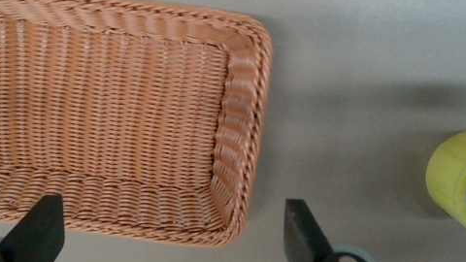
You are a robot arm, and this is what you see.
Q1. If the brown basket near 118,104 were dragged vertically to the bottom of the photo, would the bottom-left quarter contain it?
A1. yes

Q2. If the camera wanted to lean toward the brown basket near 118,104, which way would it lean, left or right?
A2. left

